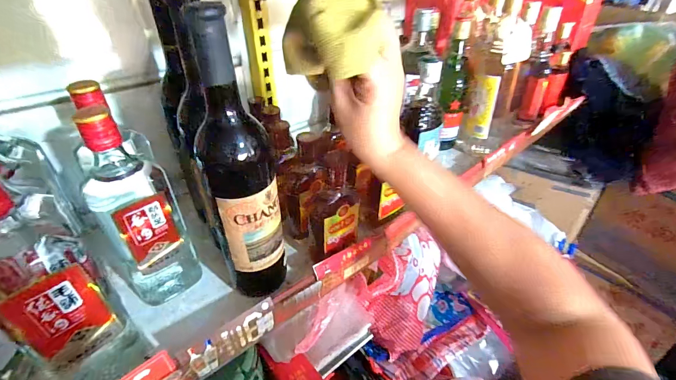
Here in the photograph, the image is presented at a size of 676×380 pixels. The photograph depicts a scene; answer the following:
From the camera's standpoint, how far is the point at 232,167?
31.9 cm

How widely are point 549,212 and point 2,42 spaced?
3.821ft

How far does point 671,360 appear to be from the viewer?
3.309 ft

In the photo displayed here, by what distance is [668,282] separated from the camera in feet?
2.715

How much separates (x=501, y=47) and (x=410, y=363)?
25.08 inches

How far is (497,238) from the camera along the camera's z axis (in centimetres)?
29.7

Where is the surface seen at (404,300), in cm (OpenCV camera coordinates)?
(13.1, 22.0, 66.5)

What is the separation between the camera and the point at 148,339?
1.233ft

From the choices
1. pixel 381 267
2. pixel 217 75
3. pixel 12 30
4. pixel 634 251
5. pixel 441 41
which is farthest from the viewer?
pixel 634 251

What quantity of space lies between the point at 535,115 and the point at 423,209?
0.591 metres

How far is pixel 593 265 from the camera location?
38.41 inches

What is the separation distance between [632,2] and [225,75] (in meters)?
1.483

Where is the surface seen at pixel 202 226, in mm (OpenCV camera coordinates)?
(-180, 48, 443)

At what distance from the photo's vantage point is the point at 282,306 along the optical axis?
1.312 feet

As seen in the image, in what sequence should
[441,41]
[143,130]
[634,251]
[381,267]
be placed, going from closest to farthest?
[143,130], [381,267], [441,41], [634,251]

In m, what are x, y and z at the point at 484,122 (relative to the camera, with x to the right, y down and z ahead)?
(0.277, -0.129, 0.636)

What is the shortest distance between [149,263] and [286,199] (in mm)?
185

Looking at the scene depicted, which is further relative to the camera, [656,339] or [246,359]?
[656,339]

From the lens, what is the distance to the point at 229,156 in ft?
1.032

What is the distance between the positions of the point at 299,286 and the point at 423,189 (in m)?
0.195

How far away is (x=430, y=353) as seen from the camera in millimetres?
740

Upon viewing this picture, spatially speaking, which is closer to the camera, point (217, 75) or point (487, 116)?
point (217, 75)

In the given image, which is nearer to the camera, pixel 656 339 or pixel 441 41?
pixel 441 41
